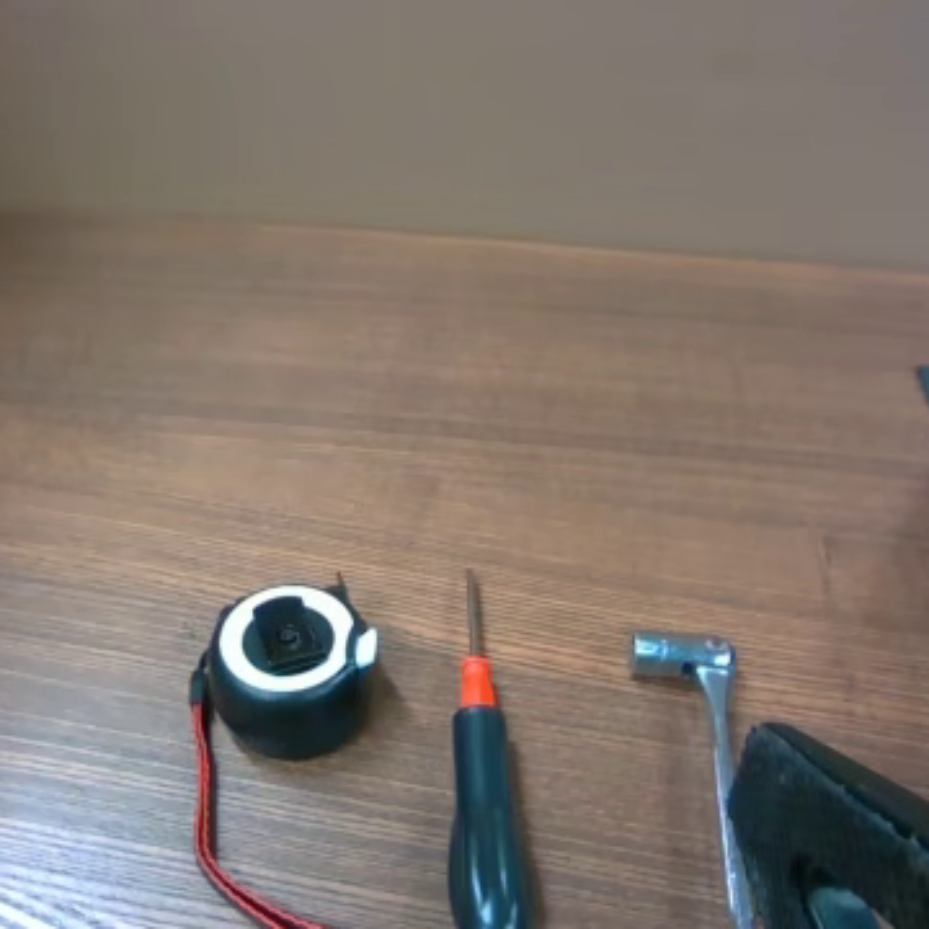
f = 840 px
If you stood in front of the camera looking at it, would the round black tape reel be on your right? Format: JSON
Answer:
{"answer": "yes"}
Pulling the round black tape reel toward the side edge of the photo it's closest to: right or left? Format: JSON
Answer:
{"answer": "left"}
